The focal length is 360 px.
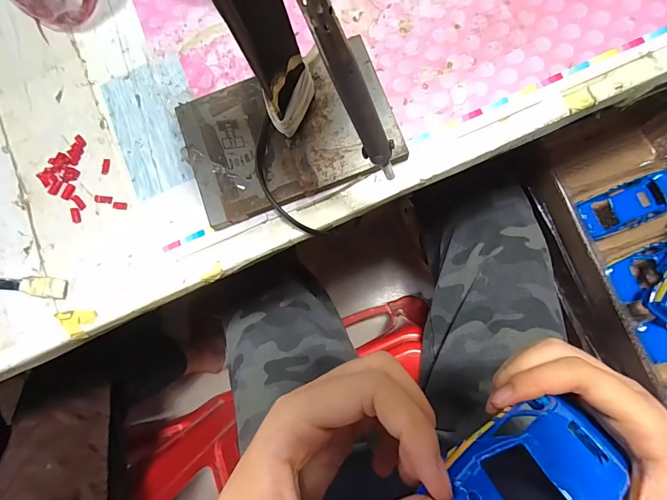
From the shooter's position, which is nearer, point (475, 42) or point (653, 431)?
point (653, 431)

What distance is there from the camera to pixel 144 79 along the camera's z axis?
0.288 m

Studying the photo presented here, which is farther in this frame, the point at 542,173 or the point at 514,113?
the point at 542,173

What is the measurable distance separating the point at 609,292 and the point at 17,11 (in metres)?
0.636

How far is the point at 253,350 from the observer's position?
456mm

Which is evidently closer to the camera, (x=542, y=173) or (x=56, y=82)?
(x=56, y=82)

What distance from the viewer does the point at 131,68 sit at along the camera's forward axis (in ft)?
0.953

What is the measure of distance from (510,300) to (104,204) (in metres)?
0.413

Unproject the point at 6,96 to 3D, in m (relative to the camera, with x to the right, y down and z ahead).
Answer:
(-0.271, -0.128, 0.301)

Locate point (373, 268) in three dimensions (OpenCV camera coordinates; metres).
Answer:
(0.111, 0.051, 1.009)

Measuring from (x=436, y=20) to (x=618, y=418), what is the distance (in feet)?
0.896

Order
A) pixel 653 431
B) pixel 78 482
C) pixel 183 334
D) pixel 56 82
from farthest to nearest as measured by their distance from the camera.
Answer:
pixel 183 334
pixel 78 482
pixel 56 82
pixel 653 431

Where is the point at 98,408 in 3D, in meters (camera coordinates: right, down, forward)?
(-0.334, 0.225, 0.516)

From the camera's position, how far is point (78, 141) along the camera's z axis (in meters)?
0.289

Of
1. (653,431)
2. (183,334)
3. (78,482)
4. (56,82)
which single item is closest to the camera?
(653,431)

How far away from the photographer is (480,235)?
45.1 cm

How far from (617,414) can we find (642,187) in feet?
1.246

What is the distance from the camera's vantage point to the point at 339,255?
3.300 ft

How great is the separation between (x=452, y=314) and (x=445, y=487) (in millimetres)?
371

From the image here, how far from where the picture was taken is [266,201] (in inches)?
10.07

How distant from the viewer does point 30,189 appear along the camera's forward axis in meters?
0.290

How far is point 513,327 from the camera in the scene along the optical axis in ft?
1.338

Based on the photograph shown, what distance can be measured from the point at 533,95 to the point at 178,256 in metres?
0.279
